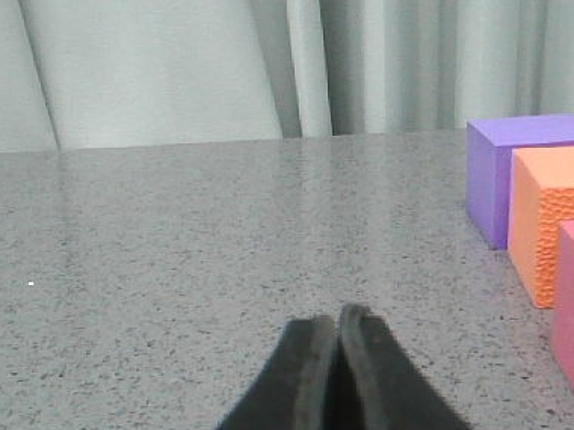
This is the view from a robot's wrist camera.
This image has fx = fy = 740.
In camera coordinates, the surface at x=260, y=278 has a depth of 39 centimetres.
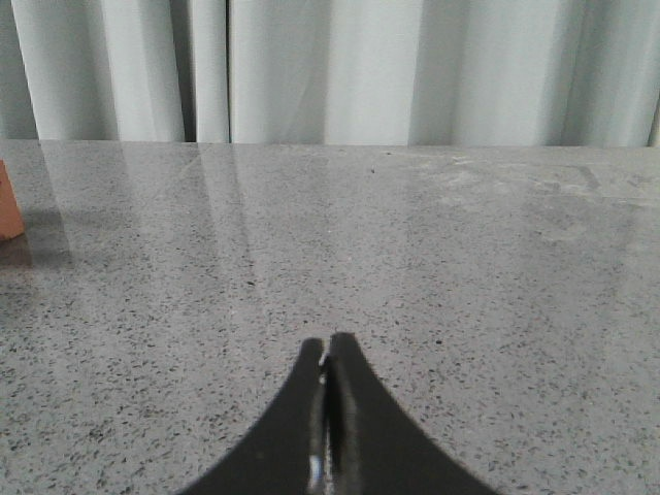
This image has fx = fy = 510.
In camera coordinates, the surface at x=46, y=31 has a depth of 63 centimetres.
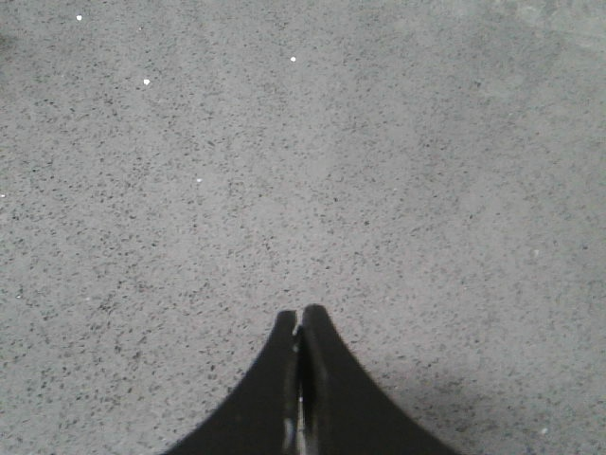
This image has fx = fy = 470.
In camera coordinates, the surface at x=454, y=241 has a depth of 31 centimetres.
